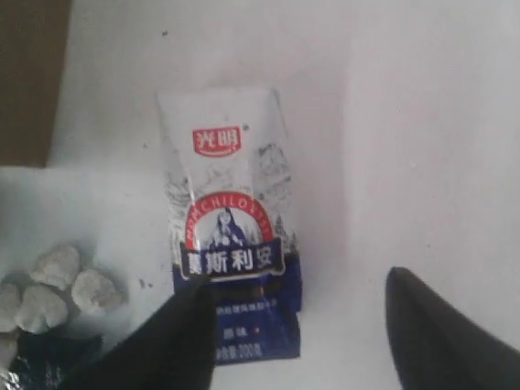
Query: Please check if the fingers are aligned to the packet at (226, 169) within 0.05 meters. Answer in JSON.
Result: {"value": true}
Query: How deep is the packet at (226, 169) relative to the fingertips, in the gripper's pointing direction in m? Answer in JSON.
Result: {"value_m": 0.055}
